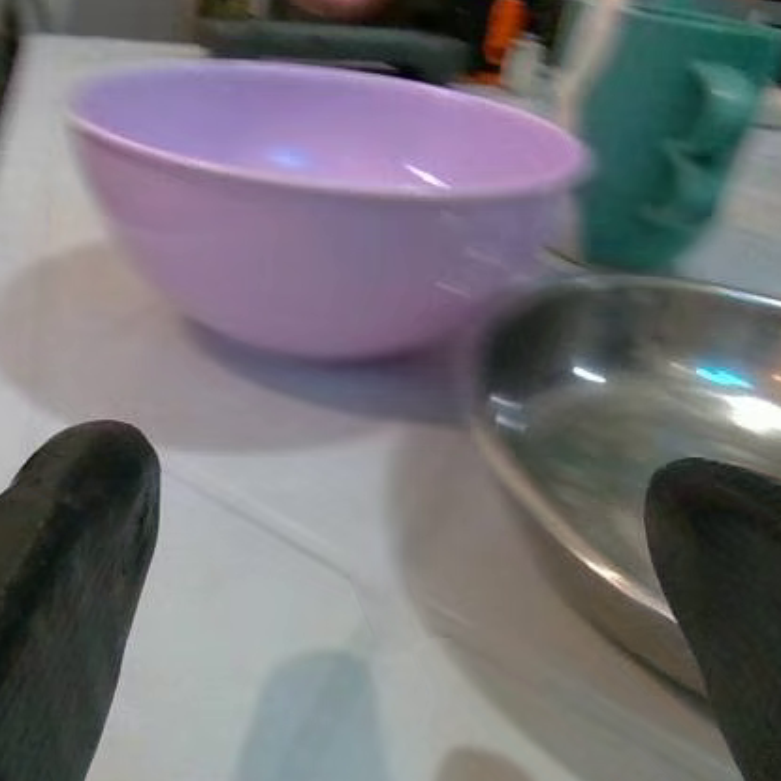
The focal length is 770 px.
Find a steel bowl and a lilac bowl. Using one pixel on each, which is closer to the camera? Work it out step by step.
Steel bowl: pixel (610, 379), depth ≈ 21.7 cm
Lilac bowl: pixel (322, 211), depth ≈ 15.9 cm
Comparison: 15.9 < 21.7
Answer: lilac bowl
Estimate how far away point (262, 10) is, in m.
0.620
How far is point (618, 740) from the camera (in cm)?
13.4
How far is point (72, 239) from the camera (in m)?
0.283
